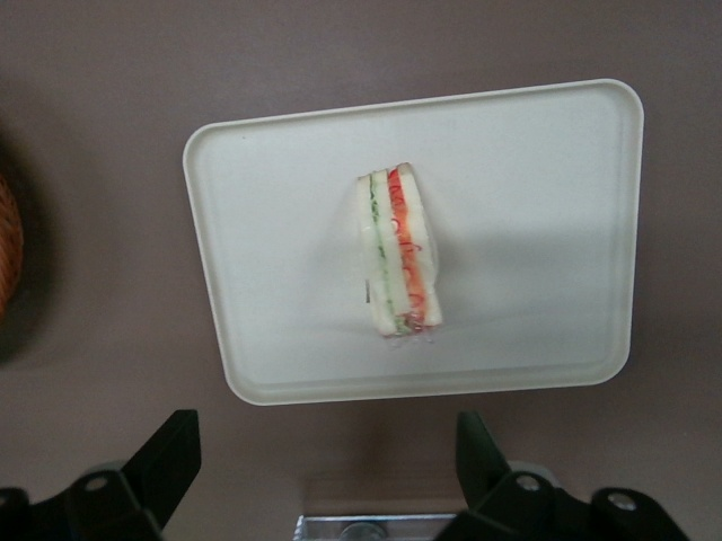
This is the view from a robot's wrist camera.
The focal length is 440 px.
Question: Suppose the plastic-wrapped sandwich exactly fills one box and the tray at (527, 171) exactly fills another. Which box holds the plastic-wrapped sandwich, the smaller box or the bigger box?
Answer: the smaller box

Question: If a short strip of tape had to go all the way around its width, which is it less likely to reach around, the tray at (527, 171) or the plastic-wrapped sandwich?
Answer: the tray

Question: If the robot grabbed at the view's centre and missed the basket at (11, 228), on which side of the basket at (11, 228) did that attempt land, left or right?
Answer: right

